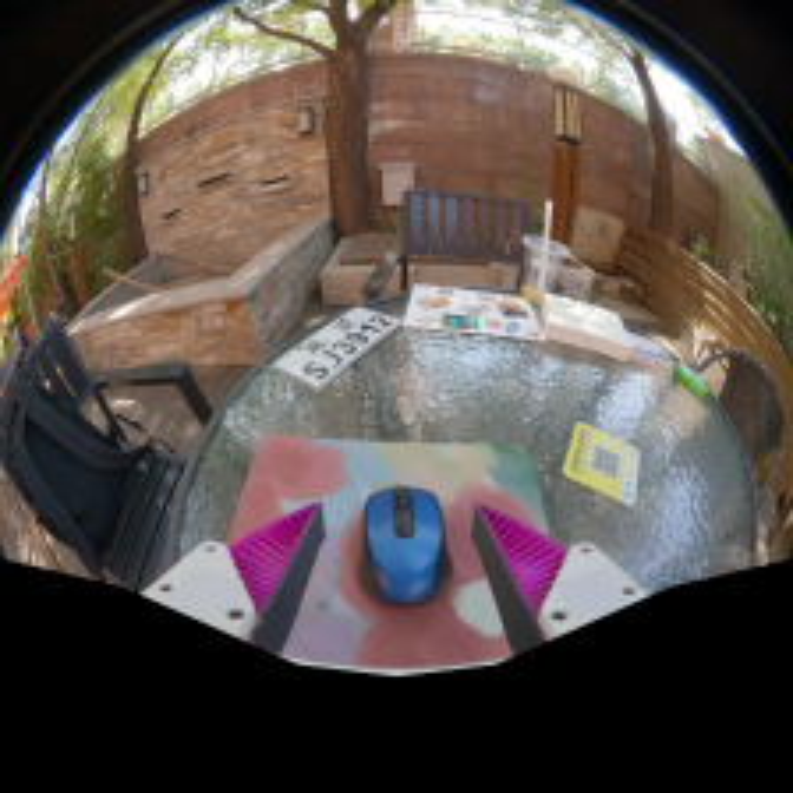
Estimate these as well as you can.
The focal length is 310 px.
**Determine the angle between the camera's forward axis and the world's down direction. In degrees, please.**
Around 47°

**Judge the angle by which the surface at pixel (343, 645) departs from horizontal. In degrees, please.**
Around 1°

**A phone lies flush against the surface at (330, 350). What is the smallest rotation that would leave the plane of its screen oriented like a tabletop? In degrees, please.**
Around 1°

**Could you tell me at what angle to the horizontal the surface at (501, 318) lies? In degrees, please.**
Around 1°

